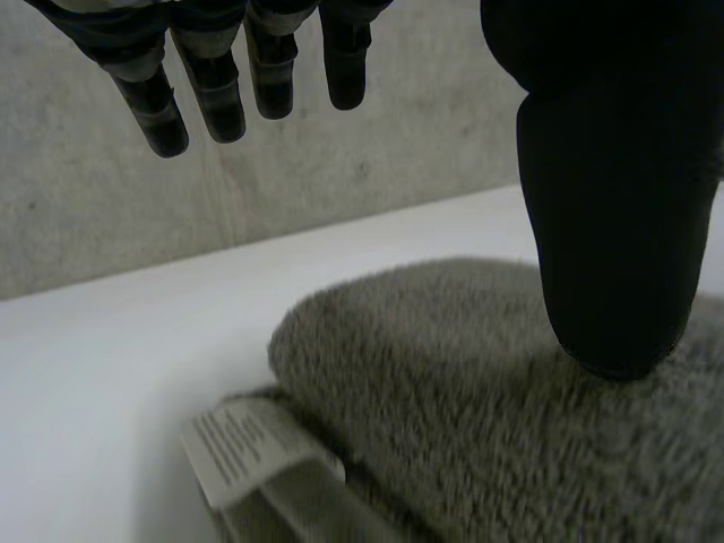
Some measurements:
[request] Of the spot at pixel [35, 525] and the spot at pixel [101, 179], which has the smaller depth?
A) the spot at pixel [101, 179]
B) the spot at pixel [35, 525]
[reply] B
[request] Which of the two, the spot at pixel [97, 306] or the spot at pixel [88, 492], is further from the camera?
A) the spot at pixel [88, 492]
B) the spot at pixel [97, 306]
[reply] B
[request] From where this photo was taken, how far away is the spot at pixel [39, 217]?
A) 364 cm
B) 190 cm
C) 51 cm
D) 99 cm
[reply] C
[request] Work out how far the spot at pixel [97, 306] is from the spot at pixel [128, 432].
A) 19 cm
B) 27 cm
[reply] B
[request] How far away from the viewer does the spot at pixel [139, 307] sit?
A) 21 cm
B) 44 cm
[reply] B
